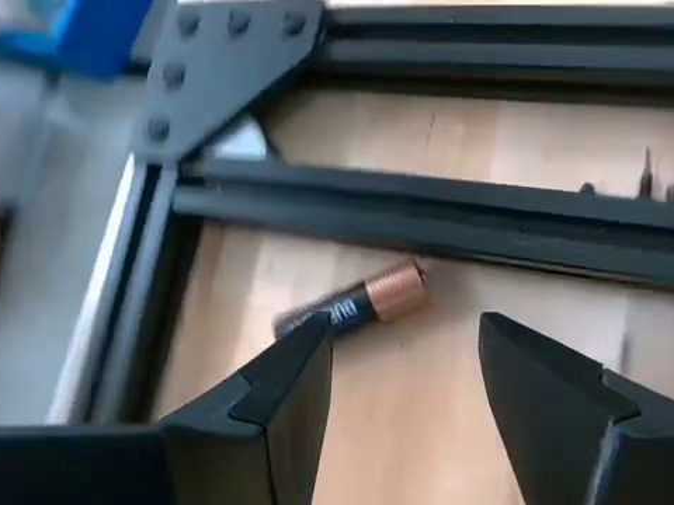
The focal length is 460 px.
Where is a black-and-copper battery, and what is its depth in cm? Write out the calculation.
Position in the image: (391, 293)
Opposite edges: (343, 289), (359, 327)
Size in the image = sqrt((359 - 343)^2 + (327 - 289)^2) = 41 px
Physical size ≈ 1.2 cm
Depth = focal length * physical size / size in the image = 460 * 1.2 / 41 = 13.5 cm
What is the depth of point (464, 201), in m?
0.131
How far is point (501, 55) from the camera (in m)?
0.136
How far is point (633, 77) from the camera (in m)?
0.126
